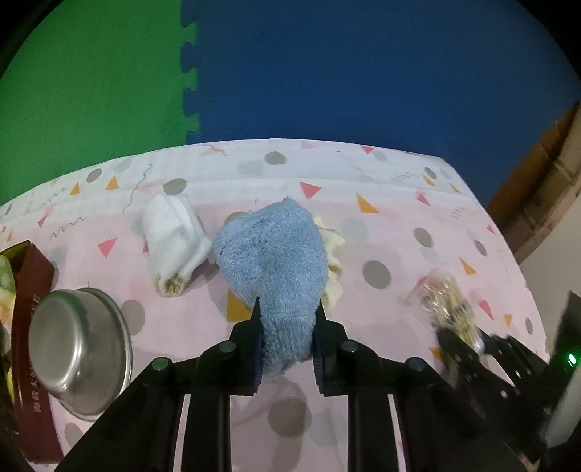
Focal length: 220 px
Given the point at <247, 242> and the point at <279, 291>, the farther one from the lens is the point at <247, 242>.
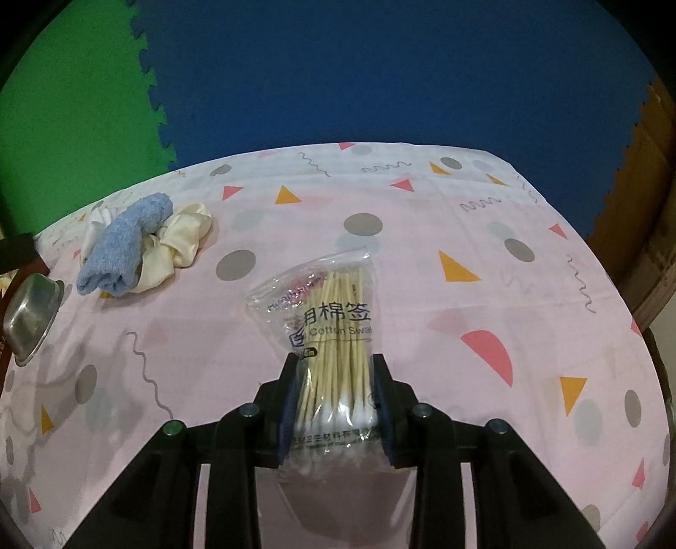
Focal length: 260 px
Given the point at <222, 175> and the point at <497, 326>, the farther one from the lens is the point at <222, 175>.
